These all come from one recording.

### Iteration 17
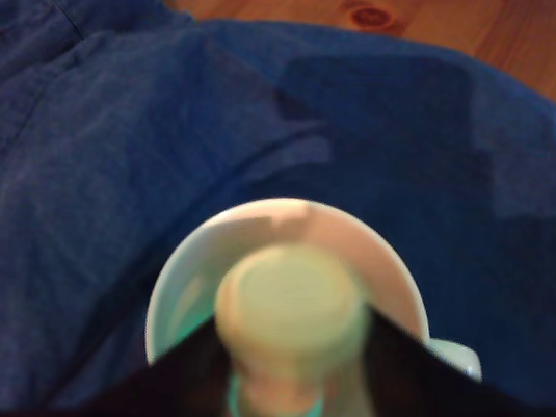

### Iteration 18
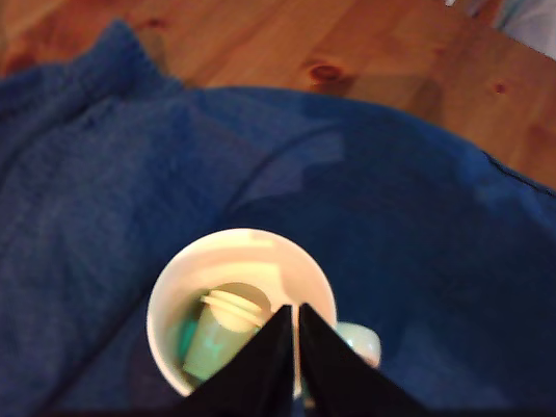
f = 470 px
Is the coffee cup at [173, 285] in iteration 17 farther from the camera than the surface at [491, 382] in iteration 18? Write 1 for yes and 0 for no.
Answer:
0
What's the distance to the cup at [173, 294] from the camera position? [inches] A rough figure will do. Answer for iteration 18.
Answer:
8 in

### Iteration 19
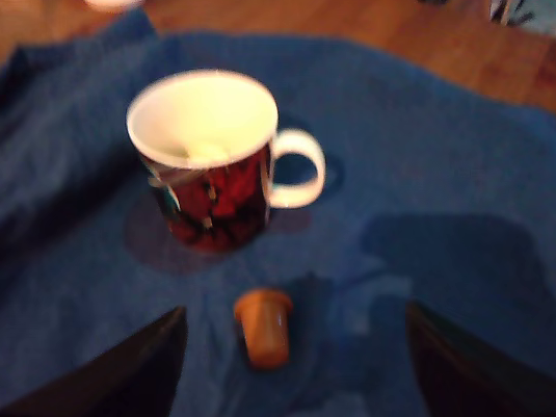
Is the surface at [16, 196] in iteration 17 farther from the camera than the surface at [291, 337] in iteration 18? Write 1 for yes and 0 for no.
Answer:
1
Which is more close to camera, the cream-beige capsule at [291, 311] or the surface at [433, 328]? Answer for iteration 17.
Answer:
the cream-beige capsule at [291, 311]
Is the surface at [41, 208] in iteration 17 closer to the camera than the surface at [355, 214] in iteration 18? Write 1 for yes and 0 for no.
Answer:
1
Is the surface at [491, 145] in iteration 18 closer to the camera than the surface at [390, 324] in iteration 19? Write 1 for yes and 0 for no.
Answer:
0
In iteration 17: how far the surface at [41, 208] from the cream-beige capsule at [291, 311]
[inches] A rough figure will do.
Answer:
4 in
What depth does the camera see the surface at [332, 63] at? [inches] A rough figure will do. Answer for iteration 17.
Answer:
9 in
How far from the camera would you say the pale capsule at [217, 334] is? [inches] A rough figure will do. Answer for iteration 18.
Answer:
9 in
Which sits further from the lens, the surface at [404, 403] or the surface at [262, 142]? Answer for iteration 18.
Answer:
the surface at [262, 142]
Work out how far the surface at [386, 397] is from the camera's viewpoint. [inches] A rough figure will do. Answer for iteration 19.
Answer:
9 in
